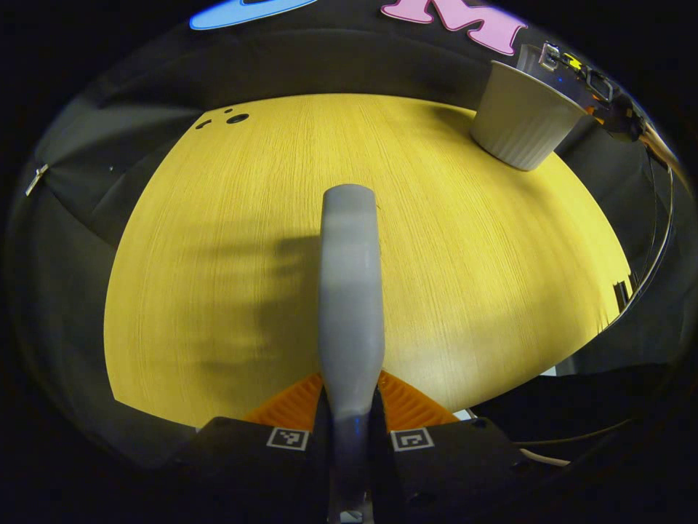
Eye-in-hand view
Which one is more in the foreground, the wooden desktop seen at (470, 262) or the grey broom seen at (350, 291)?
Answer: The grey broom
Does the spot at (428, 323) appear closer to the camera than the spot at (393, 406) in this picture? (yes/no)
Answer: No
Compared with the spot at (493, 373), is the spot at (478, 282) closer to the camera? (yes/no)
Answer: No
Estimate the extra distance from the camera to the spot at (433, 223) compared with the spot at (287, 353). Answer in cm.
Answer: 8.3 cm
What's the range from the camera to the spot at (227, 393) in cm?
Answer: 17.0 cm
